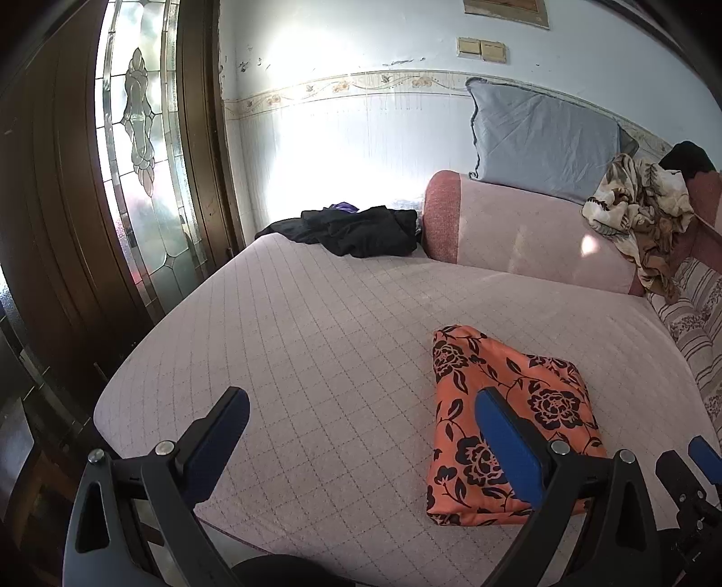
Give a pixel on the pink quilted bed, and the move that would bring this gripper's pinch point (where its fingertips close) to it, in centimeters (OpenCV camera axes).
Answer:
(316, 343), offset (-6.8, 2.1, 30.4)

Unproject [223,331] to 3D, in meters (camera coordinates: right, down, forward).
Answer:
(-0.247, 0.042, 0.461)

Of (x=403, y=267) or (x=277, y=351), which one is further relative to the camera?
(x=403, y=267)

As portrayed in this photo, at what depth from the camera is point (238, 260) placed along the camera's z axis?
2.285 feet

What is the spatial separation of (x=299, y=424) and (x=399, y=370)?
158mm

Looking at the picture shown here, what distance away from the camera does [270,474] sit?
0.258 meters

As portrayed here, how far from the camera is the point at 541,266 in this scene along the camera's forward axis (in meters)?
0.606

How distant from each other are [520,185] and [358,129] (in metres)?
0.552

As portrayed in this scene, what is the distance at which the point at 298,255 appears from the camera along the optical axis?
0.692m

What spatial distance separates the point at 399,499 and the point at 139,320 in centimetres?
88.0

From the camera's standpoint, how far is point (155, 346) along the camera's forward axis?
0.428 m

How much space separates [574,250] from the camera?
1.850ft

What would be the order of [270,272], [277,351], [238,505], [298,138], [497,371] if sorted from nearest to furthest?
[238,505], [497,371], [277,351], [270,272], [298,138]

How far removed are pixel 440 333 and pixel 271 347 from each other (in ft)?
0.854

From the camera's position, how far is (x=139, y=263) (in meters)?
0.665

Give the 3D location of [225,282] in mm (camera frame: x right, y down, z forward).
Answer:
(-318, -61, 604)

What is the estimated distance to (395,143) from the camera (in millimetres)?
802

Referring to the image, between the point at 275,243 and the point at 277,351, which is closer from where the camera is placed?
the point at 277,351
